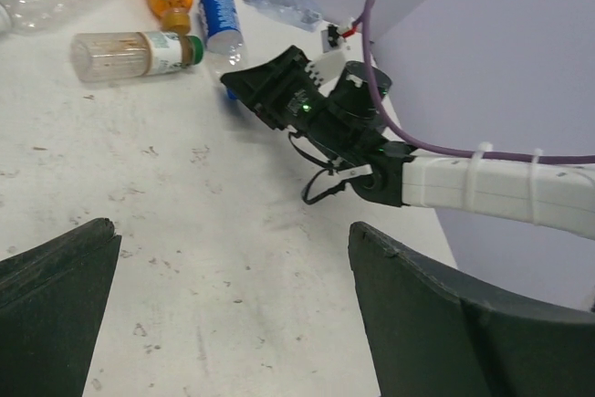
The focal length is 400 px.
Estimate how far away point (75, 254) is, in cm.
11.3
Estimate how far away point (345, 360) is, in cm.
51.7
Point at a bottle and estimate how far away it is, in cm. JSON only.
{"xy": [121, 55], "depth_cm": 45.9}
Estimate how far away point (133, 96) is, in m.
0.503
